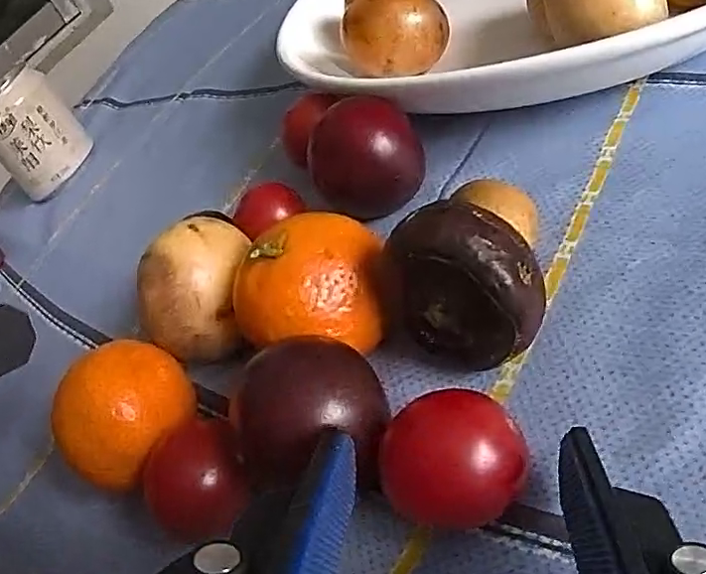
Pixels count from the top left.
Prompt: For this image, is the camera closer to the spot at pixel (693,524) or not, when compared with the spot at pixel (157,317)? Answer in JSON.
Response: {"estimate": true}

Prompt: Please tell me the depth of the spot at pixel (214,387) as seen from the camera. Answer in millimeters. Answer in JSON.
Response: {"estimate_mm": 193}

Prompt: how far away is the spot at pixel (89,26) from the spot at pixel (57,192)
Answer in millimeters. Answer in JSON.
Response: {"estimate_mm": 1151}

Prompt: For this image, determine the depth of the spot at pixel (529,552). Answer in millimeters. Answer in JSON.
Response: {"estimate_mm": 119}

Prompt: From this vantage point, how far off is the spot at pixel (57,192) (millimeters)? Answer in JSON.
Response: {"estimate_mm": 414}

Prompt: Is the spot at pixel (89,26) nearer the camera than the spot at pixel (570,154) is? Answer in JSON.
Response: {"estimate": false}

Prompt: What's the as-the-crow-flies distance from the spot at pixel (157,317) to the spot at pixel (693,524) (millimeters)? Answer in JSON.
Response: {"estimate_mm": 155}

